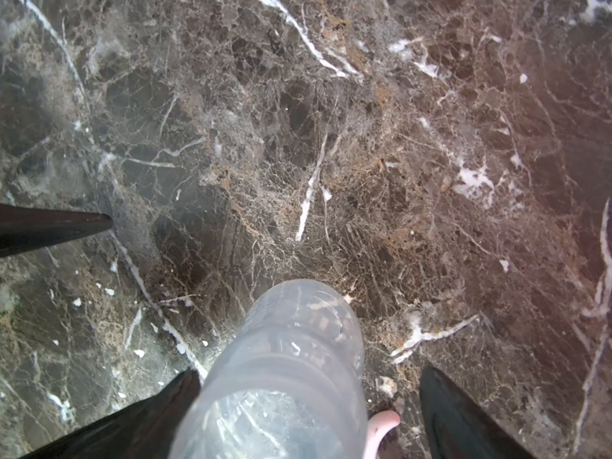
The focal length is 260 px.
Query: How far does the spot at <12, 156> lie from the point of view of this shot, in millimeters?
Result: About 234 millimeters
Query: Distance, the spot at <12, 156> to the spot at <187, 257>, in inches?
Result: About 7.5 inches
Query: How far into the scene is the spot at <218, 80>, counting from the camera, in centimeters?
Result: About 22.4 centimeters
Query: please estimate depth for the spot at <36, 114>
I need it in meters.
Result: About 0.236 meters
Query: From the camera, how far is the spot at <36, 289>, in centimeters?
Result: About 22.1 centimeters
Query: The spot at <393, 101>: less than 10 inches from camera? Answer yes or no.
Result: Yes
